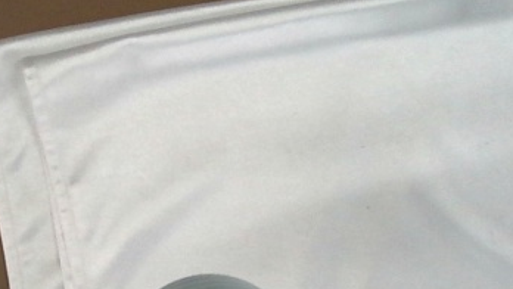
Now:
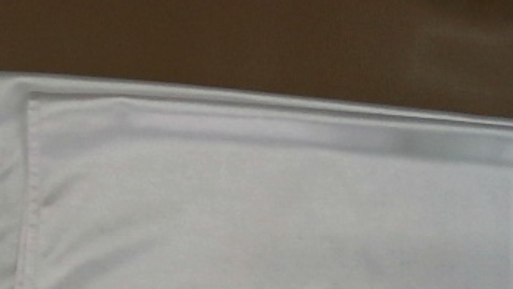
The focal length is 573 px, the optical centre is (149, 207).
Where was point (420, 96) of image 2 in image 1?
out of view
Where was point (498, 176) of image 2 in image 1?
out of view
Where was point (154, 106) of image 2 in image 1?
[166, 40]
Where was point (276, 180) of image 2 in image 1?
[322, 89]
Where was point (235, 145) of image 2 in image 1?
[267, 60]
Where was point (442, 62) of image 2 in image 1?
out of view
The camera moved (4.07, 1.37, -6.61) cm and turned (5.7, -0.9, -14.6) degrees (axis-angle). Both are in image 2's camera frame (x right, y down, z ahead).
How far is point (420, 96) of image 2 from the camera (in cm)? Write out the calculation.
In image 1: out of view, so can't triangulate
Depth by eye ~ 51.9 cm
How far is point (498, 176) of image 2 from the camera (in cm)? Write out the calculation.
In image 1: out of view, so can't triangulate
Depth by eye ~ 51.8 cm
